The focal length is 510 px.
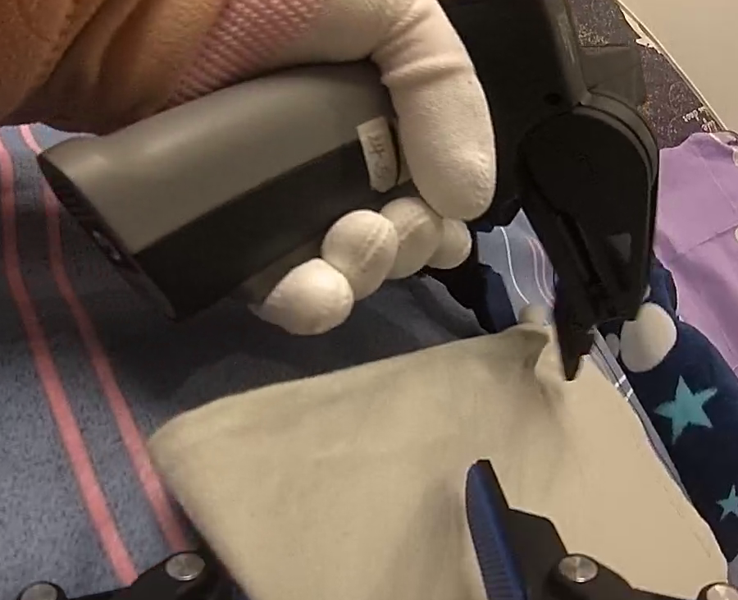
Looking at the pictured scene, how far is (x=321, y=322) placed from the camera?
4.18 inches

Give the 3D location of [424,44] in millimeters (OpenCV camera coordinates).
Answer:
(12, -56, 100)

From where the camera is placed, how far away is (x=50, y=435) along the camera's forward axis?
0.09 metres

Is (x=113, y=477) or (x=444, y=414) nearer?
(x=113, y=477)

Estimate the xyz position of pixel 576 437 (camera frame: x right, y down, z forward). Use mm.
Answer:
(95, 62, 210)

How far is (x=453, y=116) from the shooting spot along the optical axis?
10.6cm

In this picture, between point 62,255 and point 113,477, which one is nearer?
point 113,477

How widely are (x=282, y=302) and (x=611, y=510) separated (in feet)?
0.59

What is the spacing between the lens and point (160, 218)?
77 millimetres

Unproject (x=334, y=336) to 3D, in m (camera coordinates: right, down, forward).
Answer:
(-0.012, 0.012, 0.167)

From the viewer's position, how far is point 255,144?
87 millimetres

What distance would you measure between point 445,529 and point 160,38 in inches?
4.83

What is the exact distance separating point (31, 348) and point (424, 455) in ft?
0.33

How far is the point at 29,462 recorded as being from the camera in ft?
0.26

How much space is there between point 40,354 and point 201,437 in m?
0.04

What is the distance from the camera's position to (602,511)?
0.19m

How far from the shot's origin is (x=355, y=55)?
0.10 m

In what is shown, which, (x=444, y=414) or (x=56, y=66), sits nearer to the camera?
(x=56, y=66)

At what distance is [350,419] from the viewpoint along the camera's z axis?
0.380ft

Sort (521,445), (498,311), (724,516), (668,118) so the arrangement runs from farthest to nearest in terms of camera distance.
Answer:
1. (668,118)
2. (724,516)
3. (498,311)
4. (521,445)

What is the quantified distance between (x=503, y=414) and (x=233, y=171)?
4.95 inches

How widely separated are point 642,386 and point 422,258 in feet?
1.17

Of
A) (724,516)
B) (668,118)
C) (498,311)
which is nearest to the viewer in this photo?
(498,311)
